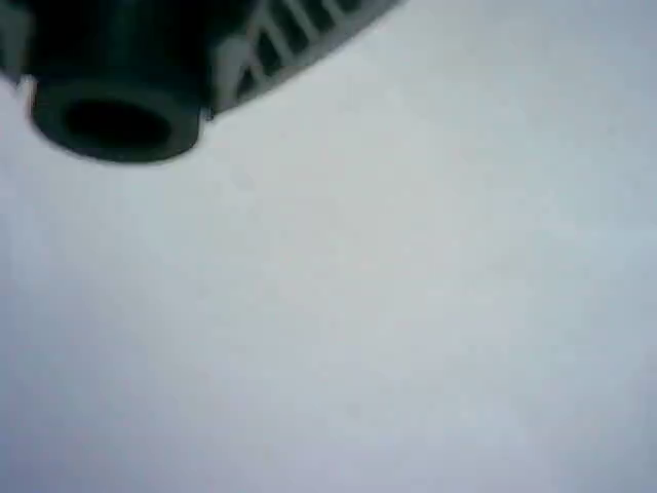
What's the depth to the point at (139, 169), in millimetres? 197
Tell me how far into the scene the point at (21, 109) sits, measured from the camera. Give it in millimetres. 187
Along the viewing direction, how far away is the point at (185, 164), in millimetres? 199
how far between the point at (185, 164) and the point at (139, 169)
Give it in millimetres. 19
